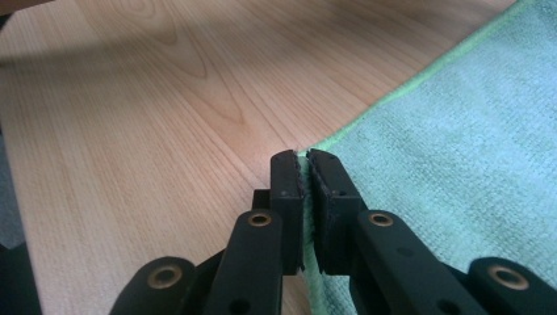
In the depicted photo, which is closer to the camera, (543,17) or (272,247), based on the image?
(272,247)

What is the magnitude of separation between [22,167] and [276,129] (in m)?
0.12

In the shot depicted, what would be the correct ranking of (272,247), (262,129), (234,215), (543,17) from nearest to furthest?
1. (272,247)
2. (234,215)
3. (262,129)
4. (543,17)

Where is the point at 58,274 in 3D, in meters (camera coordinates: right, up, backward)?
(-0.080, -0.043, -0.104)

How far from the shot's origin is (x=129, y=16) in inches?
7.66

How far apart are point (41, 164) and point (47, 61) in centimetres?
8.0

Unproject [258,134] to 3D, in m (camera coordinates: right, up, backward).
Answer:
(-0.009, 0.011, -0.135)

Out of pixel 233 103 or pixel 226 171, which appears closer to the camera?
pixel 226 171

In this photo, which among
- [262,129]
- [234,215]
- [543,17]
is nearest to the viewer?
[234,215]

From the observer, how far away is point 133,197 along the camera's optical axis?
120 mm

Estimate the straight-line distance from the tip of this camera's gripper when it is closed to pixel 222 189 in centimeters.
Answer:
3.4

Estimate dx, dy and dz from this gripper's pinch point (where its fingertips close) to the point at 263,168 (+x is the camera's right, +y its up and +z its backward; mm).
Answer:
(-15, 2, -12)

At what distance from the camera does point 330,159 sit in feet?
0.31

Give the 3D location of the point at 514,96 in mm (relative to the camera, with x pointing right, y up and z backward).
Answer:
(118, 30, -141)

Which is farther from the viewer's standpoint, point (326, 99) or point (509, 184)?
point (326, 99)

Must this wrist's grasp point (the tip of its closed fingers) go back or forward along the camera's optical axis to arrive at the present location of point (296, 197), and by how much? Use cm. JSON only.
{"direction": "back", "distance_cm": 3.6}

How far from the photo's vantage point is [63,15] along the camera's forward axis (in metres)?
0.20

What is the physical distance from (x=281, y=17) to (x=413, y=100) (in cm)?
10.0

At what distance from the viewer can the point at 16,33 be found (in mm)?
189

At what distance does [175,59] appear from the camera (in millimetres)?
167

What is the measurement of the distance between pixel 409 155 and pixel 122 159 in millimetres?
122

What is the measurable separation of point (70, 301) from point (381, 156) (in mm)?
122

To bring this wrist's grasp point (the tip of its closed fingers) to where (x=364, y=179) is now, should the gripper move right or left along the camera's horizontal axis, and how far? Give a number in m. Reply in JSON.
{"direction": "right", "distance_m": 0.021}

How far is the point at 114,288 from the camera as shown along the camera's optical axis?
3.96 inches

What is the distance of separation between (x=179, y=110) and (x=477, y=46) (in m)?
0.17

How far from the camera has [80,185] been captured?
0.406 ft

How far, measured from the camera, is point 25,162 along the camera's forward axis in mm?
132
